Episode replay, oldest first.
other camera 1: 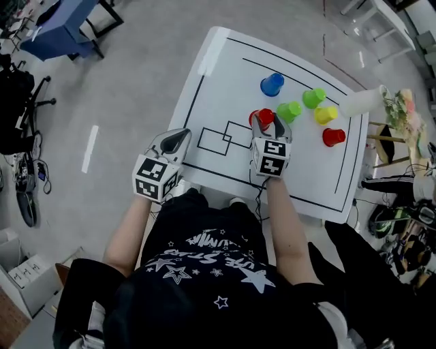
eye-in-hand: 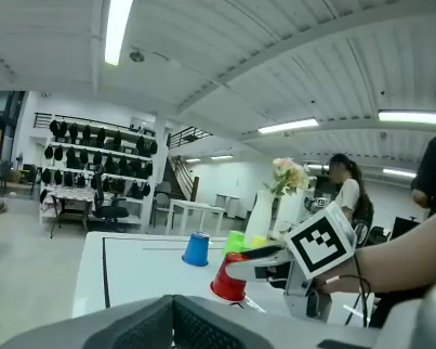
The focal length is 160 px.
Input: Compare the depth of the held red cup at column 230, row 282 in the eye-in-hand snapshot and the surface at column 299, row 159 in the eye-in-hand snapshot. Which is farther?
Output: The surface at column 299, row 159 in the eye-in-hand snapshot
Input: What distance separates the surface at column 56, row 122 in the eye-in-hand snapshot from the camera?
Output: 1.90m
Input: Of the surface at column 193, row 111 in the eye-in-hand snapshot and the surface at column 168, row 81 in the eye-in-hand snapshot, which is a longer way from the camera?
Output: The surface at column 193, row 111 in the eye-in-hand snapshot
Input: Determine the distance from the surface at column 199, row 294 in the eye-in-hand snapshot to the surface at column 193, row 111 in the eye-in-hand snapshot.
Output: 4.27m
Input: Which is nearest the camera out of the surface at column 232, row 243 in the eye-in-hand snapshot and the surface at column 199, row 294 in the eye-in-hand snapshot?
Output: The surface at column 199, row 294 in the eye-in-hand snapshot
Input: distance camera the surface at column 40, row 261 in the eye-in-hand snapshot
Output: 0.84m
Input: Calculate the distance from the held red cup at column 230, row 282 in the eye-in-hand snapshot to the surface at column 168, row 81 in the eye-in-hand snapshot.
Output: 3.43m
